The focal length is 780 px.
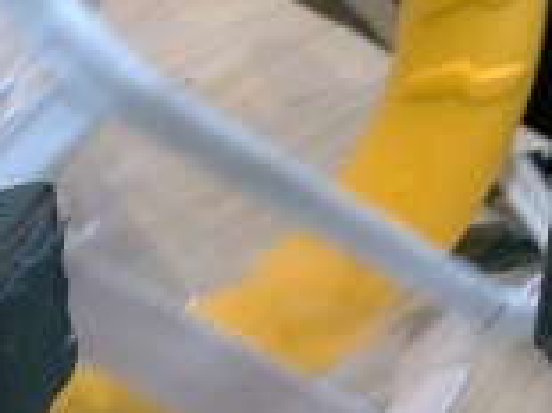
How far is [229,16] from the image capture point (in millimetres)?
550

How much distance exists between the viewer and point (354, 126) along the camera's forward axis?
0.48 m

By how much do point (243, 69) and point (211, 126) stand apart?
375 millimetres

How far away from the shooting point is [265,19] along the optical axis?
0.56 meters

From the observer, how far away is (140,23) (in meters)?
0.51

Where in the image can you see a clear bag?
(37, 179)

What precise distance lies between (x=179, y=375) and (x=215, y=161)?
0.05 meters

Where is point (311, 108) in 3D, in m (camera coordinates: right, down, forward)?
(0.022, -0.060, 0.486)

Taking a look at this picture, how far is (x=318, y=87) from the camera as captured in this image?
508 millimetres

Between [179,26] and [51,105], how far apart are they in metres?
0.41

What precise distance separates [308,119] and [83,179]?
0.15 m

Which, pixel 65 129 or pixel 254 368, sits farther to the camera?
pixel 254 368

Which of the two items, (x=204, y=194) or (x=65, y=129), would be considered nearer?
(x=65, y=129)

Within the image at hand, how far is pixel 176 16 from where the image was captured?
53.2 cm

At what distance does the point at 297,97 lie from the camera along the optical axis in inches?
19.33

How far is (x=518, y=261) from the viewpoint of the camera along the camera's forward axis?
0.38 metres

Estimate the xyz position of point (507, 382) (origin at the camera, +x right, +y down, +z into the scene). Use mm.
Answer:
(104, 80, 347)
